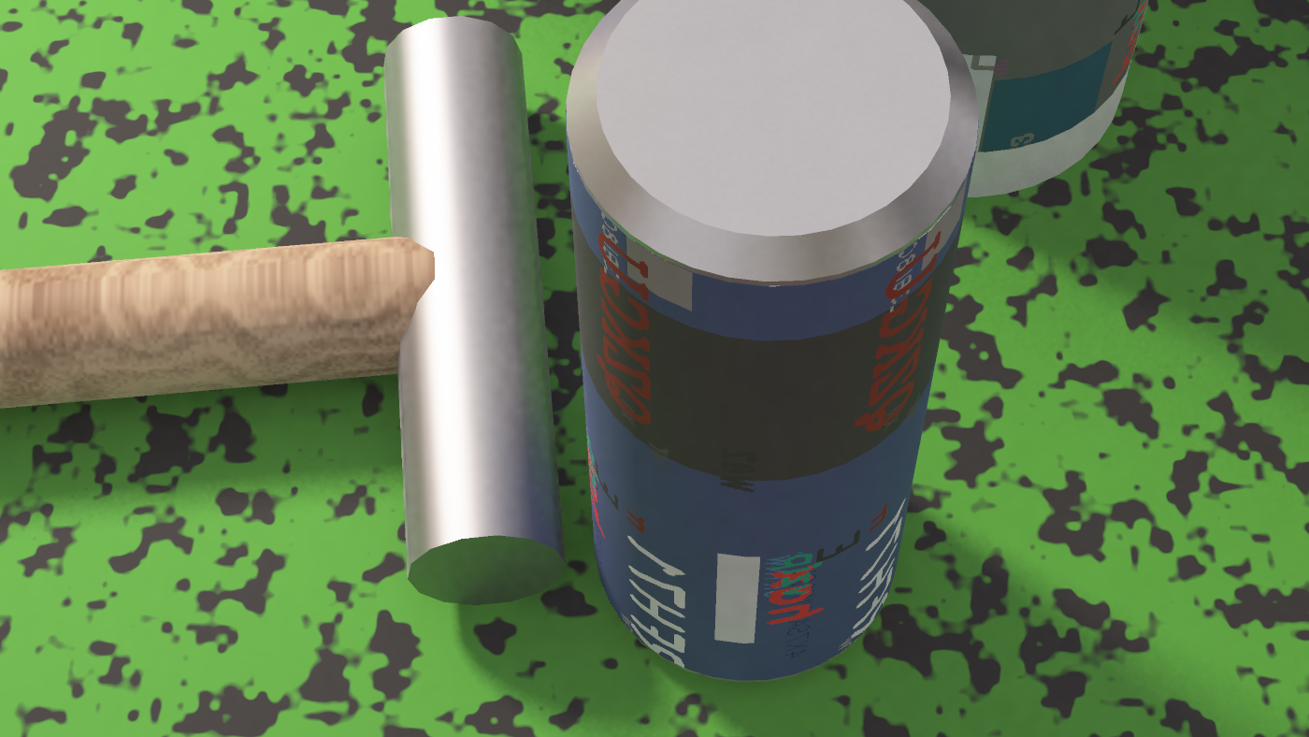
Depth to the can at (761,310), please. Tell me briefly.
288 mm, roughly.
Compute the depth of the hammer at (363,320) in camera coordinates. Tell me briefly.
Roughly 406 mm from the viewpoint.
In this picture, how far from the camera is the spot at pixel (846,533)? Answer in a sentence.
I'd say 350 mm.
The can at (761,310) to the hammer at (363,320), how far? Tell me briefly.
Around 135 mm, point to point.
